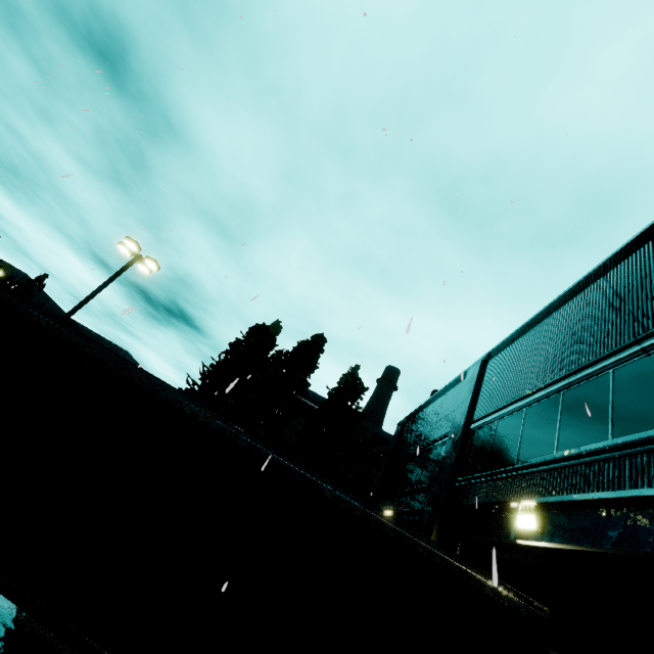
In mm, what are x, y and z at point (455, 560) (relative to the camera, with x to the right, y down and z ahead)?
(1619, 2948, 4129)

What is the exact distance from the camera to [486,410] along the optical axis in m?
9.27

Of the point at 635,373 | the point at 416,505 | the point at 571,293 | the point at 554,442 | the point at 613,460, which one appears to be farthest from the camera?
the point at 416,505

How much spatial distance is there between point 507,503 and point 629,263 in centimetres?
527

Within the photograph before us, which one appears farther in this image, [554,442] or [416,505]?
[416,505]

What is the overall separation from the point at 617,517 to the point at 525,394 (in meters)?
3.76

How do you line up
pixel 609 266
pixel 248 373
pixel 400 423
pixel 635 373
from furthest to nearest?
pixel 248 373 → pixel 400 423 → pixel 609 266 → pixel 635 373

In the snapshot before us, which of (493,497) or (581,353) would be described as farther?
(493,497)

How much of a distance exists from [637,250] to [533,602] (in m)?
6.52

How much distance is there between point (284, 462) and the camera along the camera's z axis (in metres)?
4.39

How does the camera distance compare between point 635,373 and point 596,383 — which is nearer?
point 635,373

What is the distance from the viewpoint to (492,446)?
325 inches

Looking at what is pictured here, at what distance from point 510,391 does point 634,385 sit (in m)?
3.47

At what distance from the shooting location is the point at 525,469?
6.39 m

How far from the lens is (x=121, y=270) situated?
16734 mm

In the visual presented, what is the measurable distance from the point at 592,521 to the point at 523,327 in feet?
18.7

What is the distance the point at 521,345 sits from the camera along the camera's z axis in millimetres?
9203

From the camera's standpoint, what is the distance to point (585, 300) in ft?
24.0

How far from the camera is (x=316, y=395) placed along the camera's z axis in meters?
37.8

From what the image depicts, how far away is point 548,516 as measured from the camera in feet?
17.3

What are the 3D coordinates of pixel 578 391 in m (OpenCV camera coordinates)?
(4.81, 1.24, 6.25)

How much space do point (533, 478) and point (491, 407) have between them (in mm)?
3231

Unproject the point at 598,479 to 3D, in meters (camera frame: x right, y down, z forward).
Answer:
(3.93, 2.21, 4.74)
